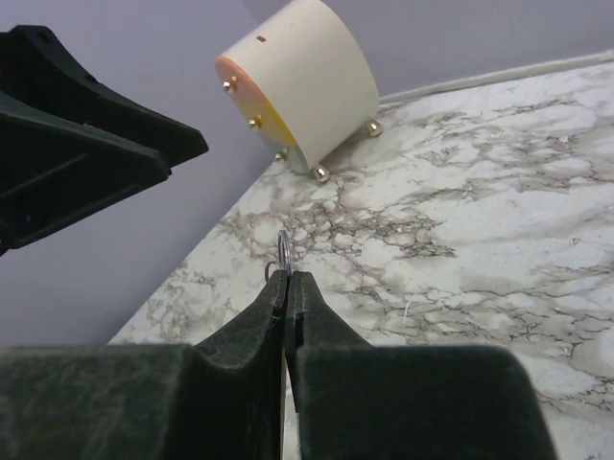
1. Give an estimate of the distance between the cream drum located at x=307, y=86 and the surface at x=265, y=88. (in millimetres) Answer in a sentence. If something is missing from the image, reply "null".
I'd say 64 millimetres.
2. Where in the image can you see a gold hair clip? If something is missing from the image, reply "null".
null
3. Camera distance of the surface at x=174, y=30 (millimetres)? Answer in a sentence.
The depth is 752 millimetres.
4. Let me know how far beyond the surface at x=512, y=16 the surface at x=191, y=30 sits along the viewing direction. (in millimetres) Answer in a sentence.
The surface at x=191, y=30 is 241 millimetres farther back.
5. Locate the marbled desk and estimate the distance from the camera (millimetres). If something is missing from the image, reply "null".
x=499, y=192, 415 millimetres
